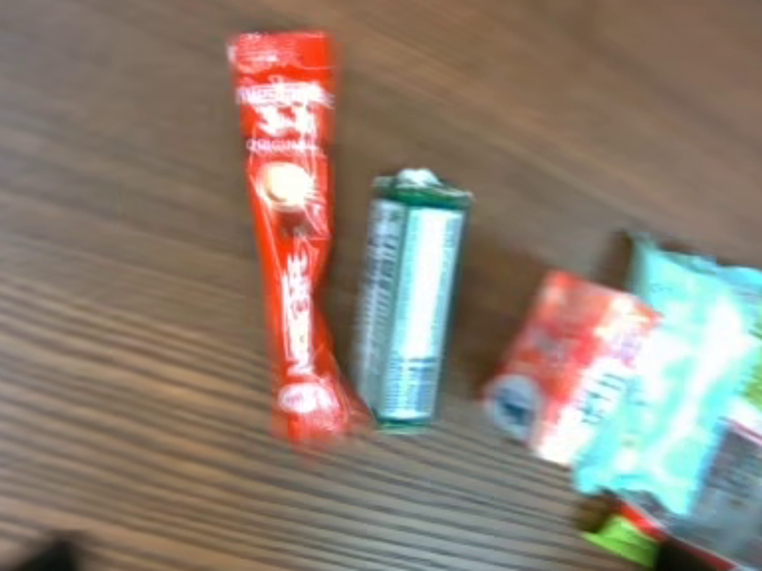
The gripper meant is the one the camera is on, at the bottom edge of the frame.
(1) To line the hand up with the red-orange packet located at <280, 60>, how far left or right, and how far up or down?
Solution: left by 3.1 cm, up by 6.0 cm
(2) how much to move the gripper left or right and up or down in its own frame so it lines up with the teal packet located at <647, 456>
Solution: right by 13.3 cm, down by 11.3 cm
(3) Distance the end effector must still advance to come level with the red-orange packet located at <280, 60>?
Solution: roughly 17.9 cm
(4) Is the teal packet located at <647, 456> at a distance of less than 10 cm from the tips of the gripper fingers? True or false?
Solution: false
